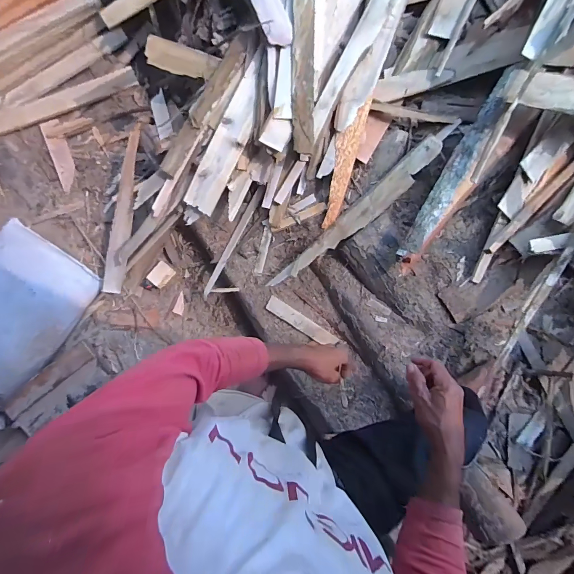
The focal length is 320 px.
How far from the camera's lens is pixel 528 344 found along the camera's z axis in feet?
3.274

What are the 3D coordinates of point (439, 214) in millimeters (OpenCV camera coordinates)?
(459, -217, 977)

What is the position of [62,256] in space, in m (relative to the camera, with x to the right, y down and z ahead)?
(-1.035, -0.140, 1.493)

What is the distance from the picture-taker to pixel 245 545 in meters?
0.200

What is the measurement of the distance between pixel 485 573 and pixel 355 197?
4.426 ft

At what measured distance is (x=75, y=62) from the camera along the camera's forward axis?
170.9 centimetres

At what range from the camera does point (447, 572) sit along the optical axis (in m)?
0.399

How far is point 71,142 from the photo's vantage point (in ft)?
5.421

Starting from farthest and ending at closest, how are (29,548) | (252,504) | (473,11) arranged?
(473,11)
(252,504)
(29,548)

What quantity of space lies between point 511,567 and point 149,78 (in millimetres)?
2532

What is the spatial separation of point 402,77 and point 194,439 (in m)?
1.288

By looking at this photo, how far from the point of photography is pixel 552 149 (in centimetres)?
95.9

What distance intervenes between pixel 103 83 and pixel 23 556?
6.889 feet

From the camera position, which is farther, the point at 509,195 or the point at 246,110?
the point at 246,110

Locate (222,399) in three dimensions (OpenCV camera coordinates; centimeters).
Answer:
(-13.1, 23.1, 66.3)

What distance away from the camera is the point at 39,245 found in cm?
150.7

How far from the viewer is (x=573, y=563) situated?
3.206 ft

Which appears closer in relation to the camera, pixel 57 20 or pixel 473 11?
pixel 473 11

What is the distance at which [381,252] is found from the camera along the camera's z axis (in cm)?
107.3

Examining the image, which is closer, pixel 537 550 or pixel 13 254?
pixel 537 550

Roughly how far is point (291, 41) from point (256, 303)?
35.31 inches

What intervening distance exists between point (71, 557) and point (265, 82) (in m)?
1.276

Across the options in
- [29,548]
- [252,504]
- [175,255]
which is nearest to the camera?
[29,548]
